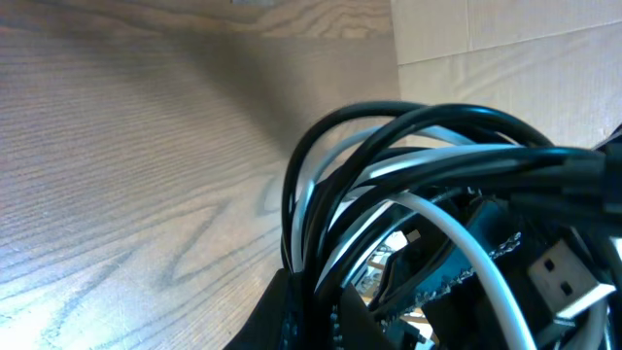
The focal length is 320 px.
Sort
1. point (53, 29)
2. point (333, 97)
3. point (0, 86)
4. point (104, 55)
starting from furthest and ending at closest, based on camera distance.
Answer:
1. point (333, 97)
2. point (104, 55)
3. point (53, 29)
4. point (0, 86)

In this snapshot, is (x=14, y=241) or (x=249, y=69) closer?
(x=14, y=241)

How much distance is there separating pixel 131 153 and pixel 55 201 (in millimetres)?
67

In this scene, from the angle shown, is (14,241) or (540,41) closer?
(14,241)

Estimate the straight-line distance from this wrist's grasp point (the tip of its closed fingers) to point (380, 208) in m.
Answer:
0.03

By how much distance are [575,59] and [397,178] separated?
2.554 ft

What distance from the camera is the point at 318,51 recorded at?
20.14 inches

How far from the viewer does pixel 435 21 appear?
73.7 cm

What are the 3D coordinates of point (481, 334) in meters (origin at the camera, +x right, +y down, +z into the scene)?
(0.081, 0.076, 0.150)

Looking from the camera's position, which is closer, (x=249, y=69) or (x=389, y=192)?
(x=389, y=192)

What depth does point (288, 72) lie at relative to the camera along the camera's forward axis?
1.474 feet

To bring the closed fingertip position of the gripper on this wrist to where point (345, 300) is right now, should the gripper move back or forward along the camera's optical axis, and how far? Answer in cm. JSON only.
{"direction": "back", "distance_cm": 2.3}

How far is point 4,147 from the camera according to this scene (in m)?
0.21

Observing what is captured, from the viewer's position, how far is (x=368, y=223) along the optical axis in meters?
0.10

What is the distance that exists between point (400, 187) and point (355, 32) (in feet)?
1.96

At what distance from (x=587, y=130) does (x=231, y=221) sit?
2.458 feet

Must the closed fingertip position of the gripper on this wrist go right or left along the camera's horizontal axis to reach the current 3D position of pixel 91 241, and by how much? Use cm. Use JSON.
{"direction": "left", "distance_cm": 17.7}

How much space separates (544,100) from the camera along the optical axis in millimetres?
681

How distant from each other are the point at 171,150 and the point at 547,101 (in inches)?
29.85

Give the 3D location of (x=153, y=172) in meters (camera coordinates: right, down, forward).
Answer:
(-0.149, -0.003, 0.292)

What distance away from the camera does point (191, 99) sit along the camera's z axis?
1.060ft

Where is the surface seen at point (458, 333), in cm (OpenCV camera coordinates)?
(7.3, 8.0, 15.8)

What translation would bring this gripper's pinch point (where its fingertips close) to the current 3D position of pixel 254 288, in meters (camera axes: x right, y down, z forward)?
(-0.074, 0.110, 0.305)

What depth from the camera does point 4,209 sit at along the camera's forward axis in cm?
20.9

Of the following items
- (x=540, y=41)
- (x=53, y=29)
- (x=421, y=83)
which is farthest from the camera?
(x=421, y=83)

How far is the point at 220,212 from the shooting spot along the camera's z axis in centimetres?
35.6

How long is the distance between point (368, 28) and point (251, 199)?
0.48m
